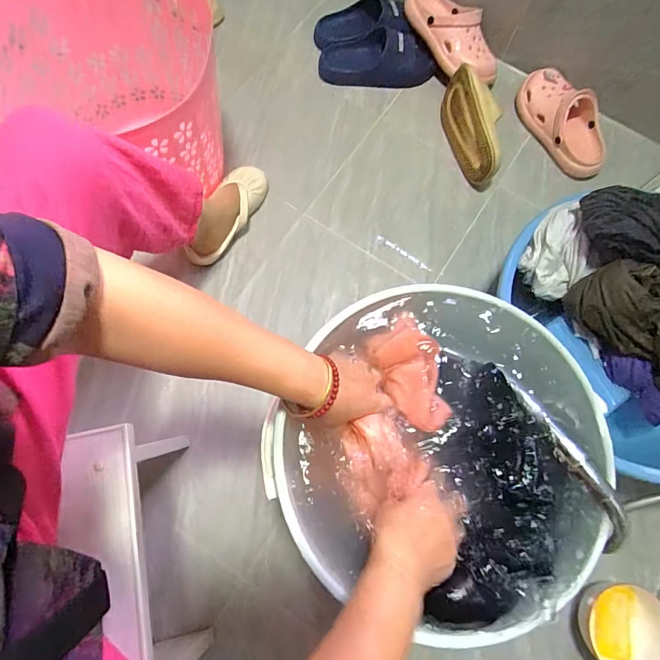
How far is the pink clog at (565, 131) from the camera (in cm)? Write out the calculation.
Opposite edges: (528, 75), (602, 166)
Real span parallel to the image plane ≈ 26.9 cm
Apparent span = √((602 − 528)² + (166 − 75)²) = 117 px
Focal length ≈ 410 px
Distance = focal length × real span ÷ apparent span = 410 × 26.9 ÷ 117 = 94.3 cm
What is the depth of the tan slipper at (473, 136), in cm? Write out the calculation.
Opposite edges: (452, 75), (494, 176)
Real span parallel to the image plane ≈ 24.1 cm
Apparent span = √((494 − 452)² + (176 − 75)²) = 109 px
Distance = focal length × real span ÷ apparent span = 410 × 24.1 ÷ 109 = 90.7 cm
